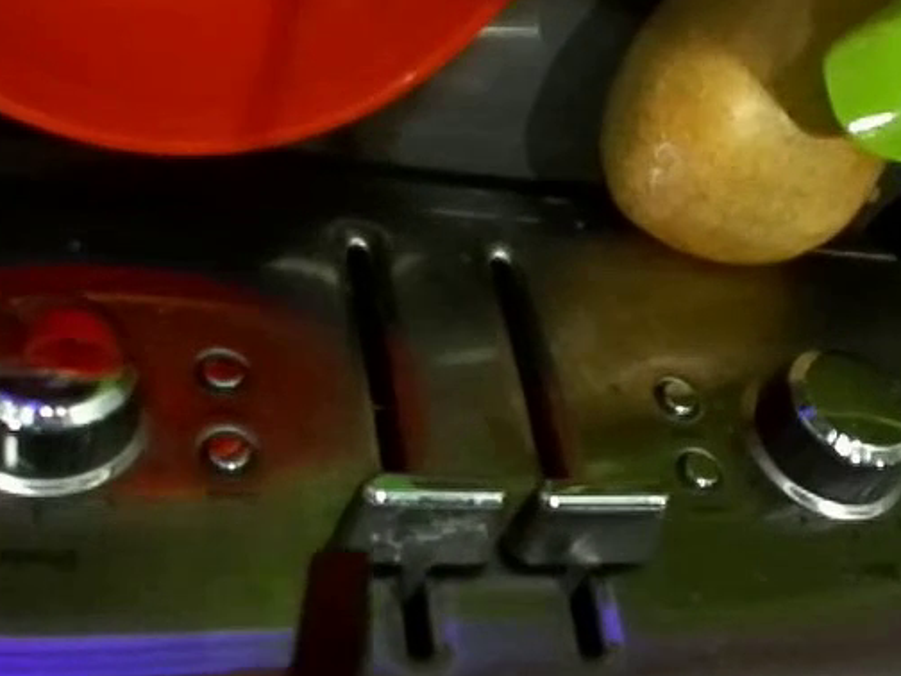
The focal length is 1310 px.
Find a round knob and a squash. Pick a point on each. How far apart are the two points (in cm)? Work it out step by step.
Round knob: at (839, 430), depth ≈ 26.9 cm
Squash: at (737, 170), depth ≈ 27.3 cm
Offset across the image ≈ 5.8 cm
Depth offset = 27.3 − 26.9 = 0.4 cm
Distance = √(offset across the image² + depth offset²) = √(5.8² + 0.4²) = 5.8 cm
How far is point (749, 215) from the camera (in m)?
0.280
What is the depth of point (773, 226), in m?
0.282
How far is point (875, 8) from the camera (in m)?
0.261
